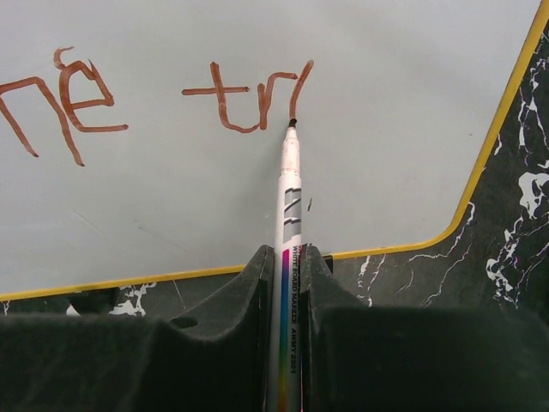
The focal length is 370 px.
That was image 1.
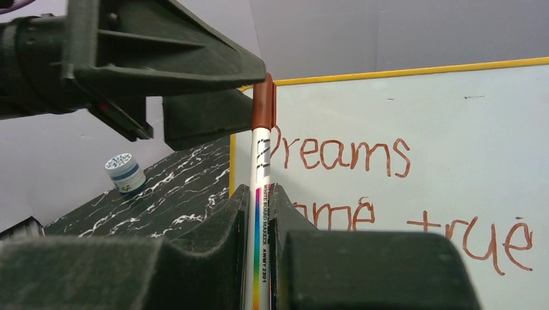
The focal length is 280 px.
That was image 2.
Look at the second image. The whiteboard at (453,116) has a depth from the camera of 25 centimeters.
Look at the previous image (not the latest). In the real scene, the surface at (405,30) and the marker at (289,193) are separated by 8 centimeters, point to point.
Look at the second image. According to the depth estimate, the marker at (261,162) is 14 centimeters from the camera.
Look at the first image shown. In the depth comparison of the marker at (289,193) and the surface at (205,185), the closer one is the marker at (289,193).
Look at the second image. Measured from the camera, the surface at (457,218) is 25 centimeters away.
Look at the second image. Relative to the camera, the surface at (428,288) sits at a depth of 3 centimeters.
